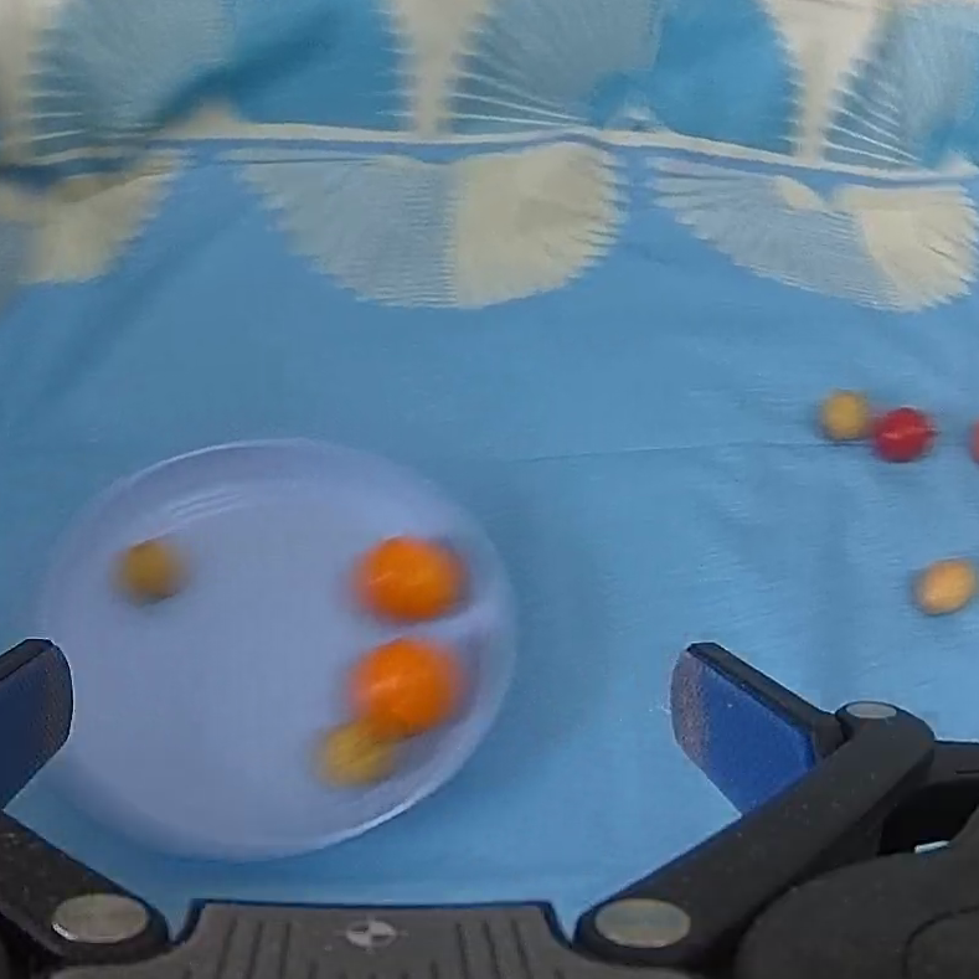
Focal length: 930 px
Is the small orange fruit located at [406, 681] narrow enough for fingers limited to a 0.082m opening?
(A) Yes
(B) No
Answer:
A
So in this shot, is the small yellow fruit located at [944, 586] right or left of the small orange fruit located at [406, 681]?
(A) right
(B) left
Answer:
A
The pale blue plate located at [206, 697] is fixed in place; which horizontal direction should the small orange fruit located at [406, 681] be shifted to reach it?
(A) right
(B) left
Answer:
B
